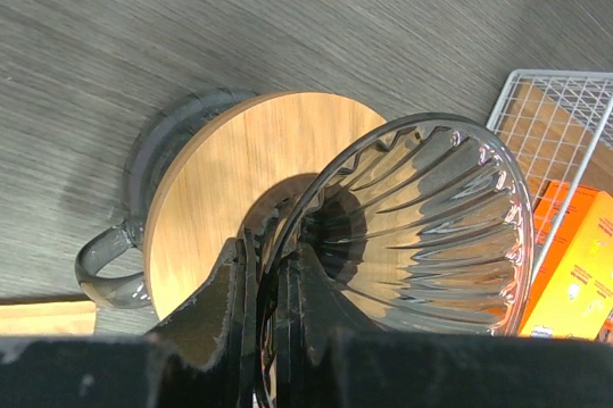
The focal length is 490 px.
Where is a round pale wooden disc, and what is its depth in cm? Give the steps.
Pixel: (273, 140)
Edge pixels: (143, 258), (328, 93)
Apparent size = √((328 - 143)² + (258 - 93)²) = 248 px
Physical size ≈ 8.6 cm
Distance = focal length · physical size / apparent size = 490 · 8.6 / 248 = 17.0 cm
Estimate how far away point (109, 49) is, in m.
0.241
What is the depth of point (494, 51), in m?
0.357
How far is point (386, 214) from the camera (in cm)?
16.7
